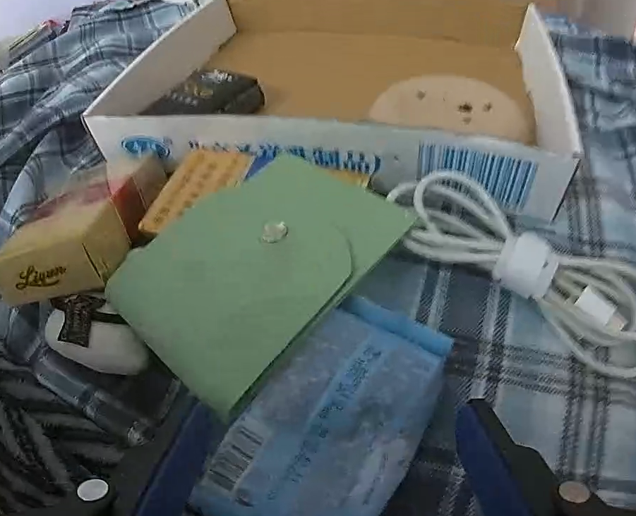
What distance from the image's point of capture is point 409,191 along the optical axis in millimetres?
167

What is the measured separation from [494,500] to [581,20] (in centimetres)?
168.3

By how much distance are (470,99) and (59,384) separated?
0.232 meters

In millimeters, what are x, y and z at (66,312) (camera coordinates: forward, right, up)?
(142, -94, -19)

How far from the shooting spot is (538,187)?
16.1 cm

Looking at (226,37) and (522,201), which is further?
(226,37)

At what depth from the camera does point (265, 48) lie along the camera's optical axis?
303 millimetres

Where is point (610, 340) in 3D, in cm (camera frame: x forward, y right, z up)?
(13.0, 10.6, -2.8)

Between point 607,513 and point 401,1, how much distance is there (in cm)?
32.2

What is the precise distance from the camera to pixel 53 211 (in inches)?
6.44

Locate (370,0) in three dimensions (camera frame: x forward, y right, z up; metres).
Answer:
(0.281, 0.037, 0.193)

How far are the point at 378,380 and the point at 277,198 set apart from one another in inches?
3.22

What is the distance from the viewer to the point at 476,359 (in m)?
0.141

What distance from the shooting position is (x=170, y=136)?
197 mm

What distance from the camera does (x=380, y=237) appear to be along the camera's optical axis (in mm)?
148

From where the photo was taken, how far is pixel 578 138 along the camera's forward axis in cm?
14.8

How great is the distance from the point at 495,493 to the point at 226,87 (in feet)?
0.764

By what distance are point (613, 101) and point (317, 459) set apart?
0.917ft

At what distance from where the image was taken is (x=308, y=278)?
5.38 inches

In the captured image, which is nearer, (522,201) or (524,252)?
(524,252)

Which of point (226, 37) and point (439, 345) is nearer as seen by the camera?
point (439, 345)

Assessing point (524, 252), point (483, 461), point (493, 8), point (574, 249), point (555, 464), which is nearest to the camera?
point (483, 461)

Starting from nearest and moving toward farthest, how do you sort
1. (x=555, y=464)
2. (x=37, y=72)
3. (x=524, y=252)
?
(x=555, y=464) → (x=524, y=252) → (x=37, y=72)
